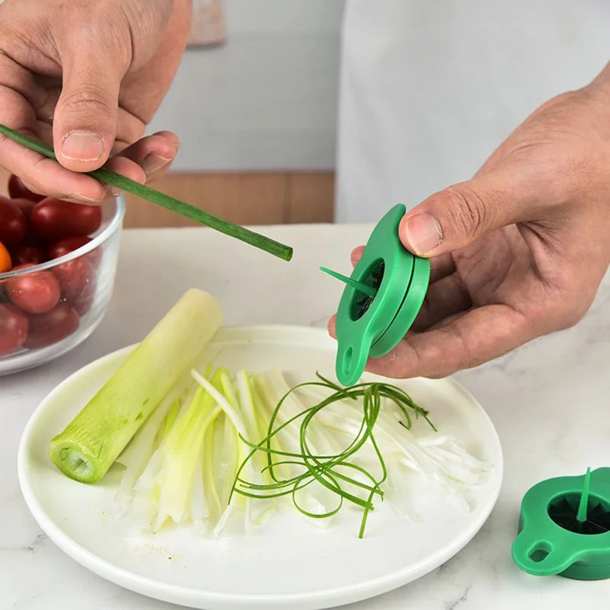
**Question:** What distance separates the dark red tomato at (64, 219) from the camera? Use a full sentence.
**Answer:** The dark red tomato at (64, 219) has a depth from the camera of 59.4 cm.

